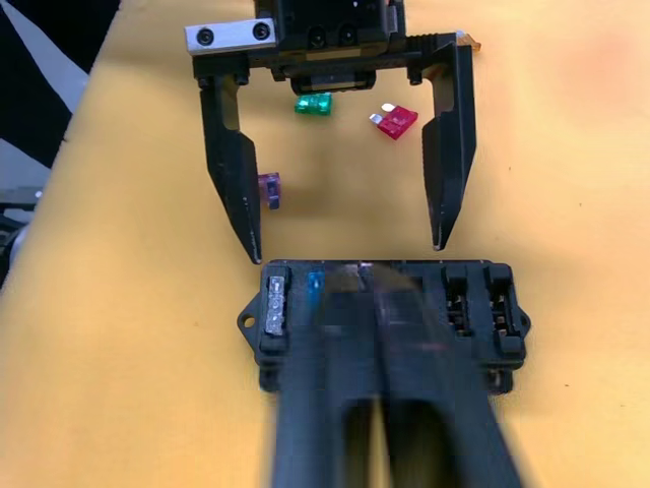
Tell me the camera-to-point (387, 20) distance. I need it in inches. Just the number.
5.1

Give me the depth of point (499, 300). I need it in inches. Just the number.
5.3

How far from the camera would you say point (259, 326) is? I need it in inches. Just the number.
5.1

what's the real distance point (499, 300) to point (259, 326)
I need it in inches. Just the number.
3.2

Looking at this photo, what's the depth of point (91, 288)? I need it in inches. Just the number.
6.5

